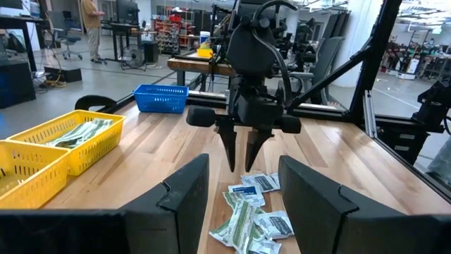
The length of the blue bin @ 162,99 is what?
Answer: Roughly 5.6in at its longest.
